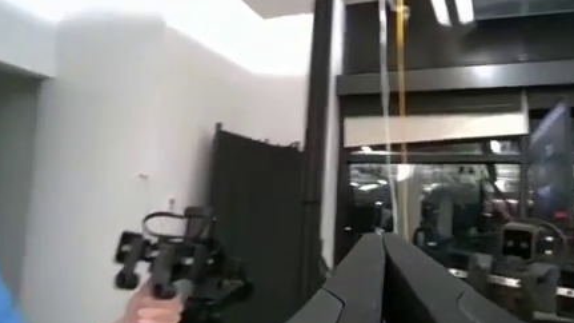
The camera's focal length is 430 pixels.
How far apart, point to point, are the surface at (440, 170) and the surface at (546, 152)?
I get 232cm.

From the surface at (389, 118), how far is the surface at (184, 196)?
Around 179cm.

How far back from the lens is the surface at (184, 196)?
The surface at (184, 196) sits about 319cm away.

What's the camera's distance to the surface at (440, 170)?
345cm, roughly.

